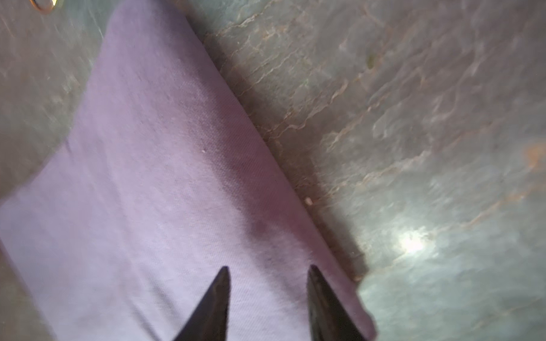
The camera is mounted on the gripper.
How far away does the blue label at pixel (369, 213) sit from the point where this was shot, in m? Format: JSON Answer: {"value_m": null}
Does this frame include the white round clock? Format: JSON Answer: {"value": false}
